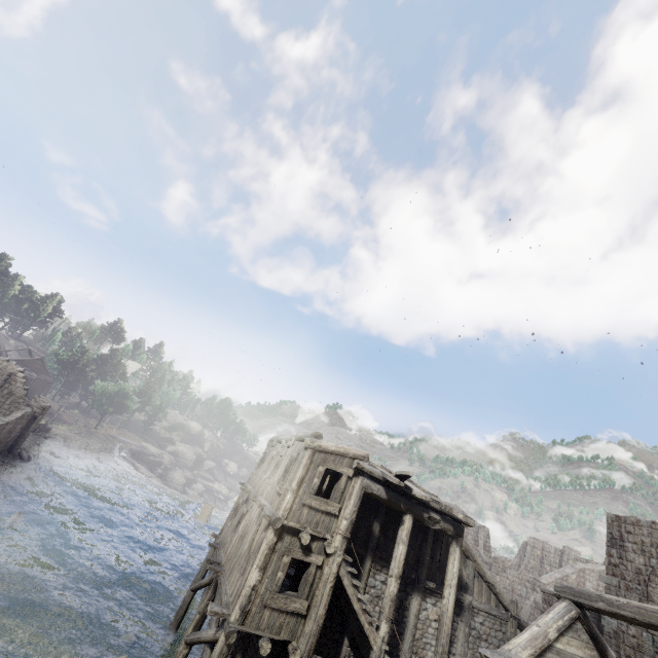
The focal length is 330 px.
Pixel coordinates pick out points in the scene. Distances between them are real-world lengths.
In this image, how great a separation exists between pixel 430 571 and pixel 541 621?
21.6ft

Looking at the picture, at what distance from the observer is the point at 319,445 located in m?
11.8

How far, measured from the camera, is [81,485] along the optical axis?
33969mm

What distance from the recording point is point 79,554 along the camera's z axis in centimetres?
2069

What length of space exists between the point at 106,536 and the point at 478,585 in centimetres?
2641

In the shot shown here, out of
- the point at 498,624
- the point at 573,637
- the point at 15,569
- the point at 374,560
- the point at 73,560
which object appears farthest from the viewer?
the point at 73,560

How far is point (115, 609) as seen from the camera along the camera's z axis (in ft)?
55.1

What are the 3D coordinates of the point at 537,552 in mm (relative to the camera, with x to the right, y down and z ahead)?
(26875, 28865, 42469)

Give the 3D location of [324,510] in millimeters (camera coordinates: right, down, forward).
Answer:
(-157, 6162, 11172)

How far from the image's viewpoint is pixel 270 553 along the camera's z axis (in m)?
10.2

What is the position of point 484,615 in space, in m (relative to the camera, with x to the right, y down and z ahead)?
(6.57, 12.08, 13.88)

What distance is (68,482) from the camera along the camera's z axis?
3262 cm

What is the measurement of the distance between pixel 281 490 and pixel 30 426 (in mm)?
32578

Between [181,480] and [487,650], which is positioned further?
[181,480]

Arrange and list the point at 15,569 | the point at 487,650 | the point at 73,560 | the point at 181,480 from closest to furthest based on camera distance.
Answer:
the point at 487,650, the point at 15,569, the point at 73,560, the point at 181,480

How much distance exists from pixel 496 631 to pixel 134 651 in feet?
51.1

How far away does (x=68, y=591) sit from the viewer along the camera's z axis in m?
16.5

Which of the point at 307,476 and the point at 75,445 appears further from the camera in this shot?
the point at 75,445

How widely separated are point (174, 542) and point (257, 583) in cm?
2643

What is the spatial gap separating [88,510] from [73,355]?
60.0m

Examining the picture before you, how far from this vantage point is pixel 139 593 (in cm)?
1914

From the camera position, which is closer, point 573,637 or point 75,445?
point 573,637

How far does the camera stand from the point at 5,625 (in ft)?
41.9
